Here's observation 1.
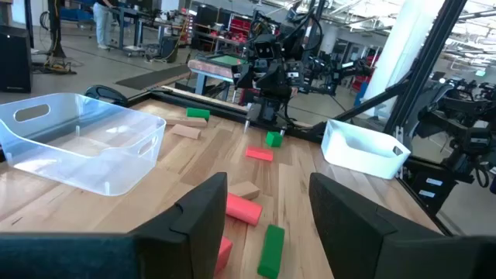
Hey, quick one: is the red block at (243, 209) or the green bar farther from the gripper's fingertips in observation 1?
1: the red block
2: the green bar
1
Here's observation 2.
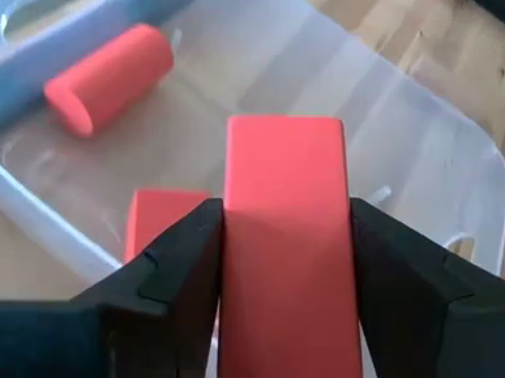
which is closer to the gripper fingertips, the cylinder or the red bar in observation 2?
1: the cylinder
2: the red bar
2
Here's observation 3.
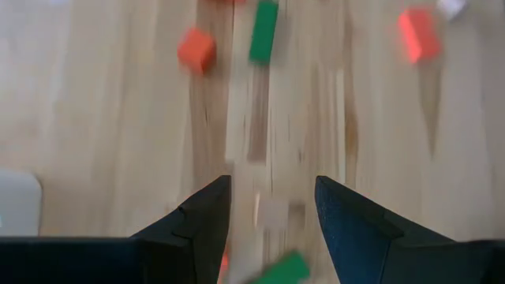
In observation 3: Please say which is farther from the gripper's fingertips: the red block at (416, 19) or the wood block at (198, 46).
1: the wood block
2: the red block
2
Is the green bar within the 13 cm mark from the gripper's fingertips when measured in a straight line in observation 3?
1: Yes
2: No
2
